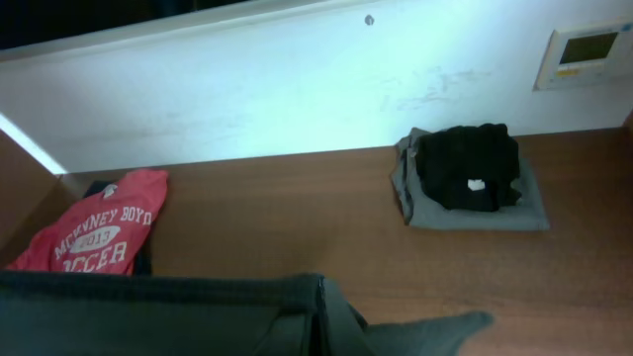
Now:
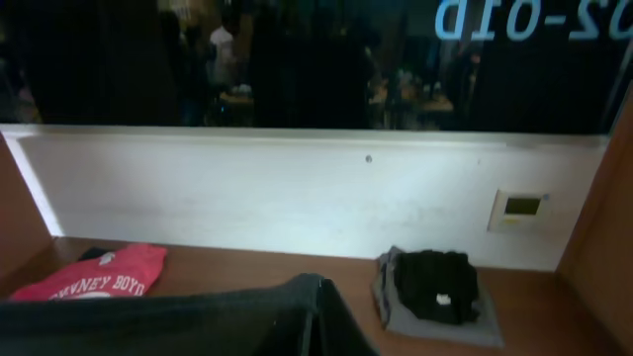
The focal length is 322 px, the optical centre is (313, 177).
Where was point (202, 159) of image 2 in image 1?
[165, 64]
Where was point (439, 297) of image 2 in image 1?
[471, 182]
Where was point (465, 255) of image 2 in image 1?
[503, 126]
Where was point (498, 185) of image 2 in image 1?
[554, 25]
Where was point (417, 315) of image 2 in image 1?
[445, 206]
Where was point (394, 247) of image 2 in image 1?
[415, 129]
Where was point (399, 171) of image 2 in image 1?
[412, 31]
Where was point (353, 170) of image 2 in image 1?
[351, 41]
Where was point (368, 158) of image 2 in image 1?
[368, 20]
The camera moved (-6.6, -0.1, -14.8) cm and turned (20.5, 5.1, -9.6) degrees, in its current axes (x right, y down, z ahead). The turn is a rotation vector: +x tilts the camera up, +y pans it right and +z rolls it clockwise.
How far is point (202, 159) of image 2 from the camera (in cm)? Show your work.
Match in image 1: (165, 64)
Lens distortion: small
With the camera's turn undone = (165, 64) rotated by (-20.5, -5.1, 9.6) degrees = (152, 157)
Disparity in x = 152 - 202 = -50 px
Pixels from centre = 152 - 313 = -161 px
Depth = (focal length * move right - pixels from centre * move ahead) / disparity = (322 * (-6.6) - (-161) * (-14.8)) / (-50) = (-2125.2 - 2382.8) / (-50) = -4508 / (-50) = 90.2 cm
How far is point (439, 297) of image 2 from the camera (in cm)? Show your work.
Match in image 1: (471, 182)
Lens distortion: small
With the camera's turn undone = (471, 182) rotated by (-20.5, -5.1, 9.6) degrees = (436, 326)
Disparity in y = 326 - 297 = 29 px
Pixels from centre = 326 - 177 = 149 px
Depth = (focal length * move down - pixels from centre * move ahead) / disparity = (322 * (-0.1) - 149 * (-14.8)) / 29 = (-32.2 - (-2205.2)) / 29 = 2173 / 29 = 74.9 cm
